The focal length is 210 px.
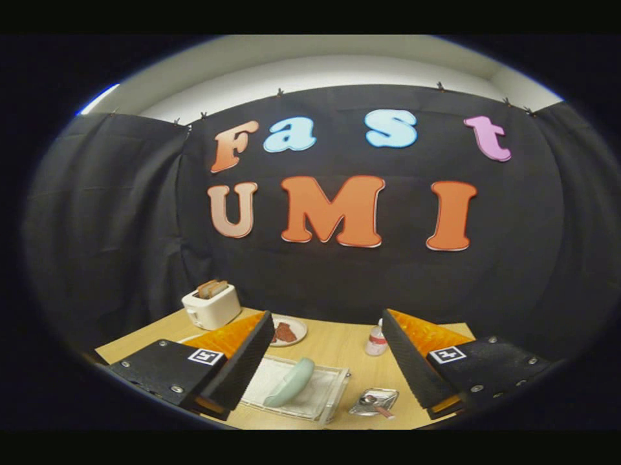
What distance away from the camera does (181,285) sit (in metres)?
0.96

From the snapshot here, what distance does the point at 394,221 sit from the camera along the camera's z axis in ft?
2.01

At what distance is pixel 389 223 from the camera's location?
62.0 cm

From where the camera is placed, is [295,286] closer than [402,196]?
No

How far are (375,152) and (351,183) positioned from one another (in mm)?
141

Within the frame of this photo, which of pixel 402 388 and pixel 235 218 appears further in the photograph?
pixel 235 218

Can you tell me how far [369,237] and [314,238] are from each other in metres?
0.19

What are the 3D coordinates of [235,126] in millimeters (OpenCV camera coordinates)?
(-332, -527, 772)

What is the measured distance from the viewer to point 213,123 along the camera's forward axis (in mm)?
817

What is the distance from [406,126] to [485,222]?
17.21 inches

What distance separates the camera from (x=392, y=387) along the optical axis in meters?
0.36

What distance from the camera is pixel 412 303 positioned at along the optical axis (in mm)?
622

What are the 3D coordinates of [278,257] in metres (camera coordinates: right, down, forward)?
(-0.120, 0.106, 0.778)

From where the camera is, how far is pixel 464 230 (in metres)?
0.54

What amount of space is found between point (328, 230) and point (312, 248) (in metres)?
0.10

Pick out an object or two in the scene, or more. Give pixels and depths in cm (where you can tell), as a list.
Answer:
- pale green plate [290,382]
- small silver basket [374,402]
- white toaster [211,305]: 58.6 cm
- white dish rack [323,399]: 33.6 cm
- small white bottle [376,341]: 46.0 cm

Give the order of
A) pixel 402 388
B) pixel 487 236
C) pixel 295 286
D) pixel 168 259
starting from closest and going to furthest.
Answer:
pixel 402 388 < pixel 487 236 < pixel 295 286 < pixel 168 259

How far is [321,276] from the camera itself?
72.1 cm
